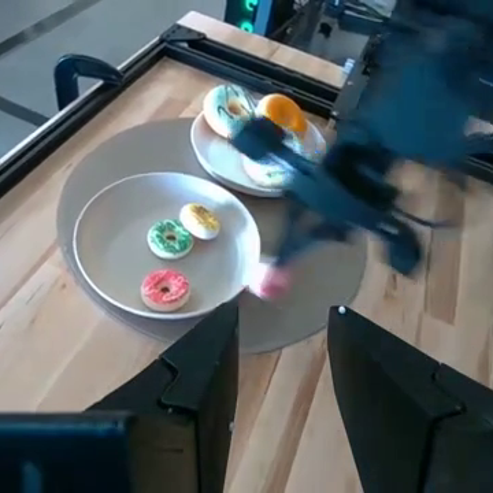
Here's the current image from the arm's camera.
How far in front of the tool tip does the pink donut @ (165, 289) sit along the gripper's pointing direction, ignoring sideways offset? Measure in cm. 31.4 centimetres
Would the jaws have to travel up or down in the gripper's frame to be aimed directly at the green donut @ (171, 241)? down
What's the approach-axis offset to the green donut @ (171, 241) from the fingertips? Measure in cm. 37.0 centimetres
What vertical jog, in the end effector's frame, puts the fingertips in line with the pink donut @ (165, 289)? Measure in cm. 13.6 centimetres down
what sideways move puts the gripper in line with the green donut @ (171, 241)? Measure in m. 0.101 metres left
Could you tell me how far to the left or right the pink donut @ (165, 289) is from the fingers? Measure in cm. 10.0 centimetres left
